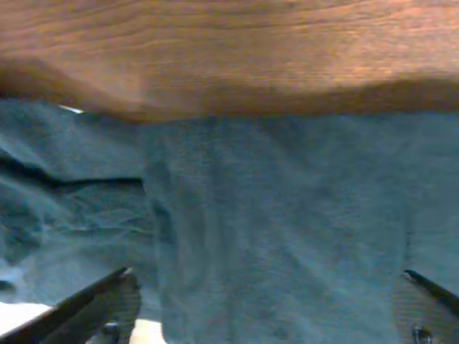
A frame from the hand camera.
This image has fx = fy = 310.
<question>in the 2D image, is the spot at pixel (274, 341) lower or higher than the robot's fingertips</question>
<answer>Lower</answer>
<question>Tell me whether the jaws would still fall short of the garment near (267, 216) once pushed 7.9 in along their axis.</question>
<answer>No</answer>
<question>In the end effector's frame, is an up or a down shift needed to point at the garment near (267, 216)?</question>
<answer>Down</answer>
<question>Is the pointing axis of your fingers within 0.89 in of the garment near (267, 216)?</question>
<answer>No</answer>
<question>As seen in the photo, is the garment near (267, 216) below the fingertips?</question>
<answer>No</answer>
